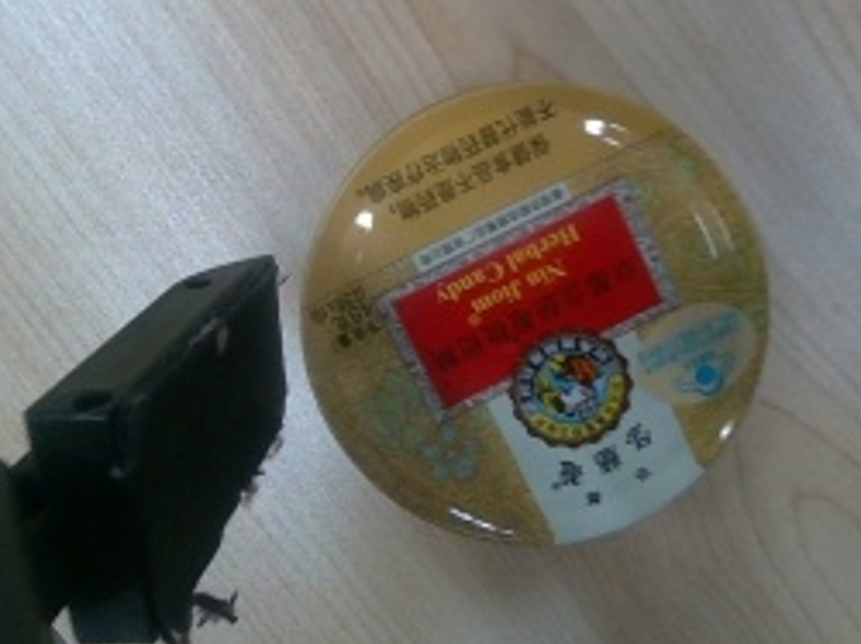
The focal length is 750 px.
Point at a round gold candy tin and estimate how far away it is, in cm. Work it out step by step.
Location: (535, 291)
Edge pixels: (304, 315), (766, 315)
Apparent span = 766 - 304 = 462 px
Physical span ≈ 6.9 cm
Depth = focal length · physical span / apparent span = 750 · 6.9 / 462 = 11.2 cm
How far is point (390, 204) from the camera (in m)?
0.108
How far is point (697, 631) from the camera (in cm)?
14.3
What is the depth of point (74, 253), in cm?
12.8
